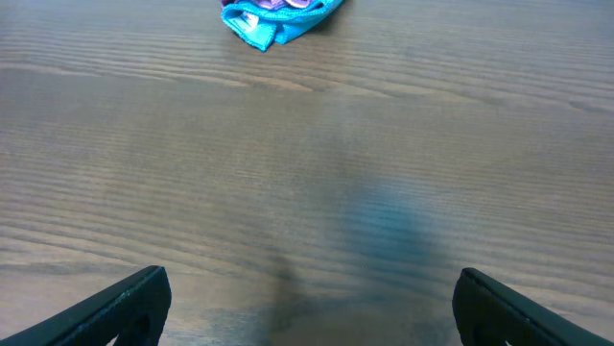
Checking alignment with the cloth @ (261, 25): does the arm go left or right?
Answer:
left
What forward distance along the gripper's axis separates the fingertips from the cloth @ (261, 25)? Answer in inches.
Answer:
11.5
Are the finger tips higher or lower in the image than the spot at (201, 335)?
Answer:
higher
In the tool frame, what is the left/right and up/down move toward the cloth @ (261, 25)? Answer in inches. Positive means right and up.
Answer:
[-2.0, 2.7]
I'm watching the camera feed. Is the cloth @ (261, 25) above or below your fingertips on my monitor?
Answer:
above
